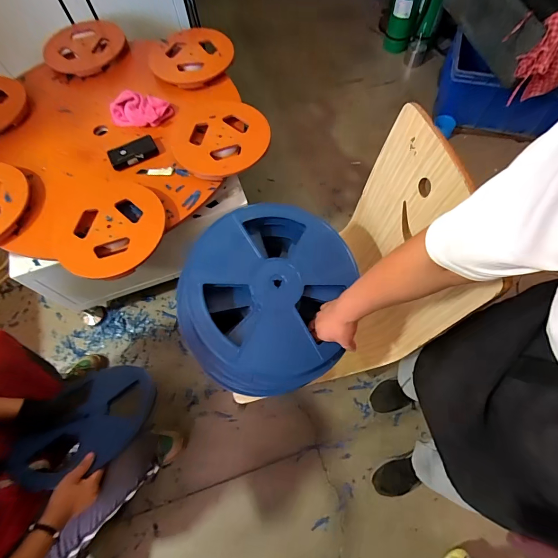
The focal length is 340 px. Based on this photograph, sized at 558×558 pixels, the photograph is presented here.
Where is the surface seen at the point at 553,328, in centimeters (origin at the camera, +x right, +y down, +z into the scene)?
(24.6, 4.4, 30.3)

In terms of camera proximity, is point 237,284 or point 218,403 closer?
point 237,284

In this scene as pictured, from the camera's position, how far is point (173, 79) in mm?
1038

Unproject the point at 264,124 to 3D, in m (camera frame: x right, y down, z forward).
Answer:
(-0.041, -0.430, 0.939)

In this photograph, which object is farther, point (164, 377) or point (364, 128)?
point (364, 128)

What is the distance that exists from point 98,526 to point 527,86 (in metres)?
1.769

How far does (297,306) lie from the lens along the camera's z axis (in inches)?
24.08

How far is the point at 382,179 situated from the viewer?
683 millimetres

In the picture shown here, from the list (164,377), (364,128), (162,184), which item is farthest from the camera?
(364,128)

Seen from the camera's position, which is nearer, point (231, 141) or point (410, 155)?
point (410, 155)

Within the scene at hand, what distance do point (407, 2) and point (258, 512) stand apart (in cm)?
200.1

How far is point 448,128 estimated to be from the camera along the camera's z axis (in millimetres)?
1447

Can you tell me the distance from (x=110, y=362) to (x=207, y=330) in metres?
0.800

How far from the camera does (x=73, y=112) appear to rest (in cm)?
103.4

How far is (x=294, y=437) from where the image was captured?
1092 millimetres

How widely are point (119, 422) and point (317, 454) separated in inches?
24.21

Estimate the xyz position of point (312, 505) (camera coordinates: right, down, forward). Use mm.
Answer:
(100, 679, 1011)

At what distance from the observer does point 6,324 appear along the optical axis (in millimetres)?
1248

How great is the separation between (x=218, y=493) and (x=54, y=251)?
0.832 metres

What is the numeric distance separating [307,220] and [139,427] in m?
0.599

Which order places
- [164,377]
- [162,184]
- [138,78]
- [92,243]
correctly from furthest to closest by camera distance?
[164,377]
[138,78]
[162,184]
[92,243]

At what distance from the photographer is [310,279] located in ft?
2.090

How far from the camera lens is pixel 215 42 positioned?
1082 millimetres
